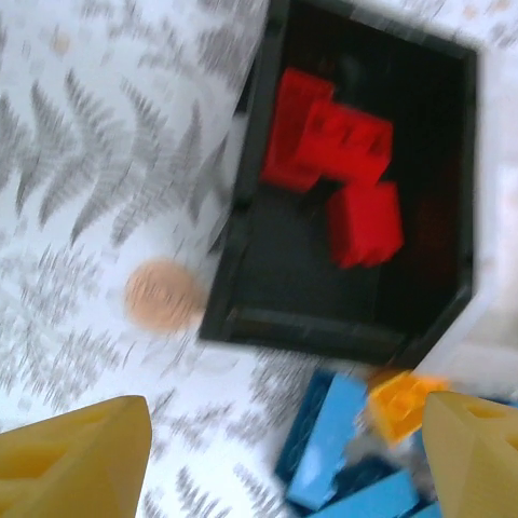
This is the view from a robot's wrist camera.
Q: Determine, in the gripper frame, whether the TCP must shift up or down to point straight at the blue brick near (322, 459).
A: down
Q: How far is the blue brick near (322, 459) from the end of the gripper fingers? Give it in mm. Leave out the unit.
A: 133
